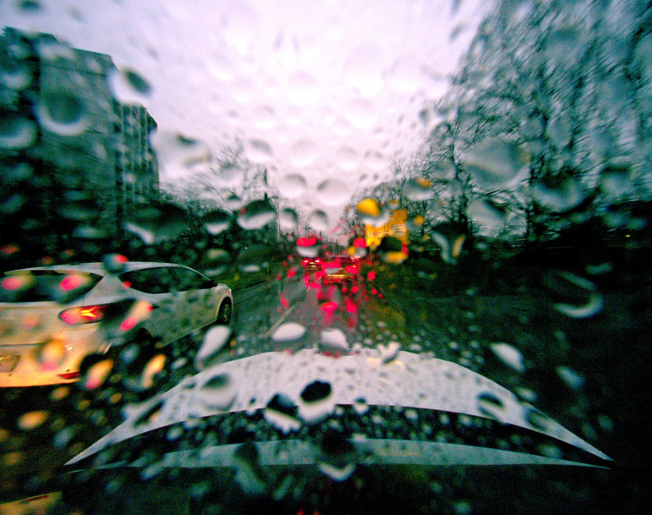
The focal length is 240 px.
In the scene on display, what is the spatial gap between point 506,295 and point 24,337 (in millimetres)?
10449

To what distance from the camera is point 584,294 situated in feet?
23.8

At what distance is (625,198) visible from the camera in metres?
3.81

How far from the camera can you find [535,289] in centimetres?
865

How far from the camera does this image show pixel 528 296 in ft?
25.1

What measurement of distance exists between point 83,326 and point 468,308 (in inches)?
293

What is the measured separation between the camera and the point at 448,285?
1035 cm

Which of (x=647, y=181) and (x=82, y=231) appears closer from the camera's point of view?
(x=647, y=181)

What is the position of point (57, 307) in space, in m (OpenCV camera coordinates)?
(-2.58, 0.48, 2.31)

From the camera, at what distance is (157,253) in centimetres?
3794

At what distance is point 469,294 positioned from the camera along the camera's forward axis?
8643 millimetres

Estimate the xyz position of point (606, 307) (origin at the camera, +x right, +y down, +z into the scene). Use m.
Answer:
(6.36, 1.18, 5.63)

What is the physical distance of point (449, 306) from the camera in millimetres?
6967

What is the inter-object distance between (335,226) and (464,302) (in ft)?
48.2

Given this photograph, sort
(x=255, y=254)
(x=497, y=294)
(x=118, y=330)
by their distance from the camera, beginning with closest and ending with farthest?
(x=118, y=330) < (x=497, y=294) < (x=255, y=254)

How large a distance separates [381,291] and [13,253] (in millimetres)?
32154

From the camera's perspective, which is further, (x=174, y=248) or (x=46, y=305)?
(x=174, y=248)

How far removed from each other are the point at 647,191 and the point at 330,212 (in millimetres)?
18106

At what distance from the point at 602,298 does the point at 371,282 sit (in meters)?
7.29

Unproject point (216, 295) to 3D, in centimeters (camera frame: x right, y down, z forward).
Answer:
(-238, 82, 508)

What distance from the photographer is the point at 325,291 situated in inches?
454

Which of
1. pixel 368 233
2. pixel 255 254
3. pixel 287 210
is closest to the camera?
pixel 368 233

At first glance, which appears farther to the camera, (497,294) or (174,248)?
(174,248)
